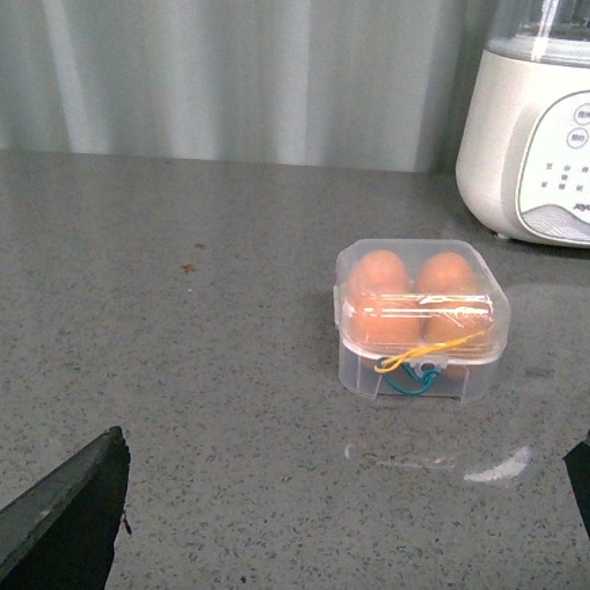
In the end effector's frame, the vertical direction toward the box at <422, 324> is down.
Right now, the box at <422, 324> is 219 millimetres from the gripper tips.
